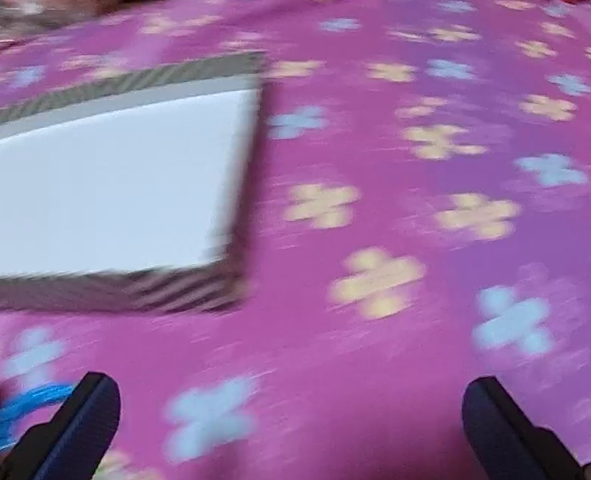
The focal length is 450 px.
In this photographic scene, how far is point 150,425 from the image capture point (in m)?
0.184

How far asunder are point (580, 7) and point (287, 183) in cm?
51.0

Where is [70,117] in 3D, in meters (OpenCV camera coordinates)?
(-0.217, -0.120, 0.387)

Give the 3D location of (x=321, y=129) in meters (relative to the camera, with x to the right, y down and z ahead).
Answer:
(0.019, -0.080, 0.317)

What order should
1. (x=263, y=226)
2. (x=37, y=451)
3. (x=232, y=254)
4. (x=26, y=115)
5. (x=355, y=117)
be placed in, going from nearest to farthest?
(x=37, y=451)
(x=232, y=254)
(x=263, y=226)
(x=355, y=117)
(x=26, y=115)

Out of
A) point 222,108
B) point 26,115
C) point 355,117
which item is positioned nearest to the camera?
point 355,117

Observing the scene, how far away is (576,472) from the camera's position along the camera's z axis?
6.4cm

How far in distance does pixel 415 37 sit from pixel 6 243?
416mm

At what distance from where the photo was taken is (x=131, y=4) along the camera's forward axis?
83.9cm

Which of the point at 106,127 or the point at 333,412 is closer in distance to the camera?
the point at 333,412

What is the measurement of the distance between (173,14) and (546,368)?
62.6cm

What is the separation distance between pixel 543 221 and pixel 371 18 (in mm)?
333

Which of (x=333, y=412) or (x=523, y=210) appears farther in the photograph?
(x=523, y=210)

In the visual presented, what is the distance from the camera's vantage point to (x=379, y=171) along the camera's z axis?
27.8 cm

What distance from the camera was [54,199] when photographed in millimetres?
310

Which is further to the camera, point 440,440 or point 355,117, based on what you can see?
point 355,117

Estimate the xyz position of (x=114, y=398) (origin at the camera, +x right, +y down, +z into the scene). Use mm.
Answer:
(-46, 40, 103)

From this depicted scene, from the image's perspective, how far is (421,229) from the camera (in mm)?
240

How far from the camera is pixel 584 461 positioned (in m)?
0.141

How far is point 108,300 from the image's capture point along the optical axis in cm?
21.8

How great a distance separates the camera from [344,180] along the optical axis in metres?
0.275

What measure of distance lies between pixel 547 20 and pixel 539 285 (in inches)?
15.86

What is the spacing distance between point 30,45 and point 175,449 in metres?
0.804
